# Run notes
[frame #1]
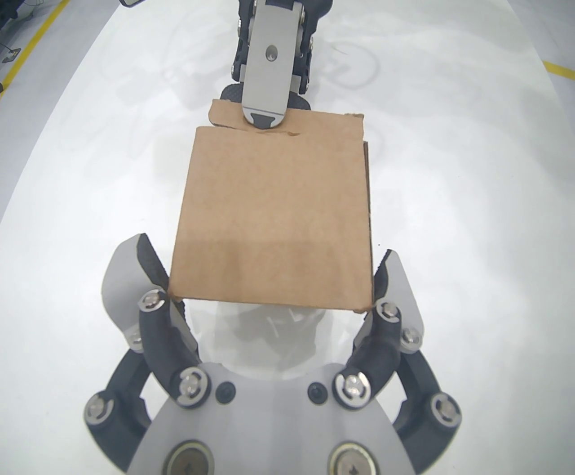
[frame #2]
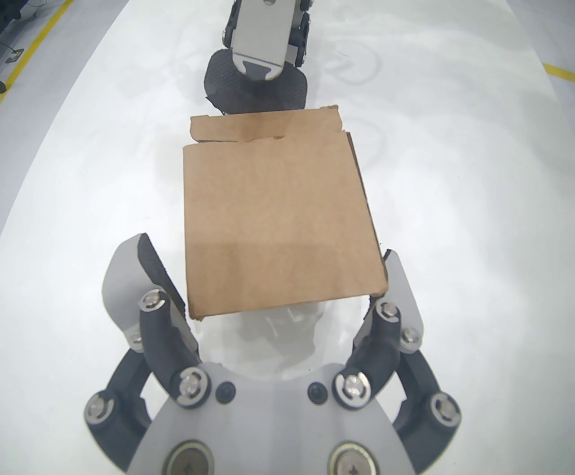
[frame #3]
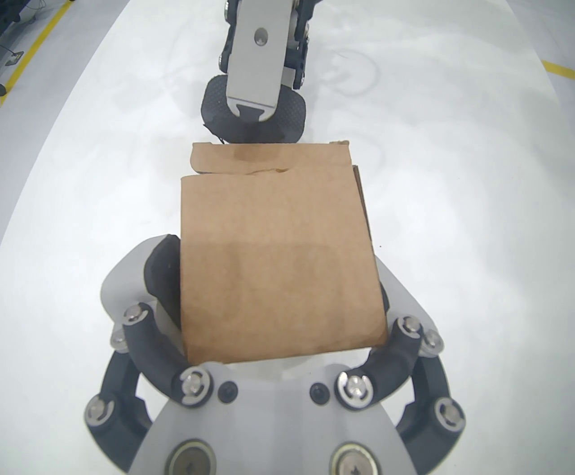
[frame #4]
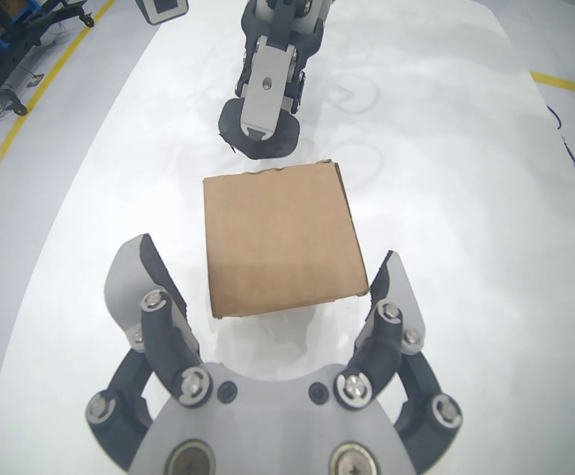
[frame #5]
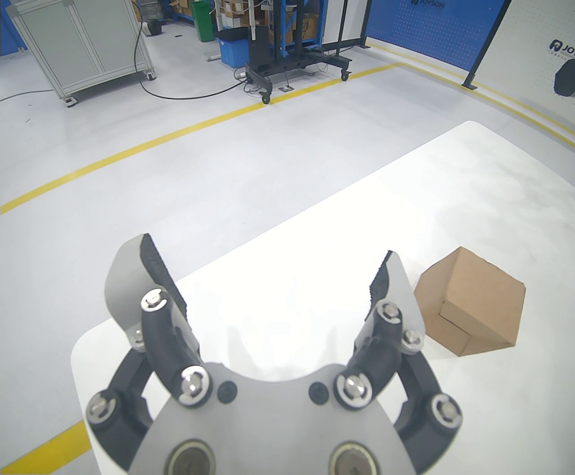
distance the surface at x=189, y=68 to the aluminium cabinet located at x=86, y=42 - 40.7 inches
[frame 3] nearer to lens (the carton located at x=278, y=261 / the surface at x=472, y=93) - the carton located at x=278, y=261
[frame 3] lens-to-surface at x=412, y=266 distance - 6.6 inches
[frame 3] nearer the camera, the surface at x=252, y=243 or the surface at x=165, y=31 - the surface at x=252, y=243
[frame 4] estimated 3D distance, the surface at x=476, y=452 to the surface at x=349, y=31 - 19.9 inches
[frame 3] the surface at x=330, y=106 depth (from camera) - 8.3 inches
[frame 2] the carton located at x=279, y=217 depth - 3.8 inches
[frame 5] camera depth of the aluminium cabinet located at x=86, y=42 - 70.9 inches
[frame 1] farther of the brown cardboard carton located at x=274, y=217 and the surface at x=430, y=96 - the surface at x=430, y=96
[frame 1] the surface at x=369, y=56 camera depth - 8.9 inches
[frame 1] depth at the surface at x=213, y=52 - 8.8 inches
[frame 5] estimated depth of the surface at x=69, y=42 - 68.0 inches
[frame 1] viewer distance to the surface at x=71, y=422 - 5.1 inches
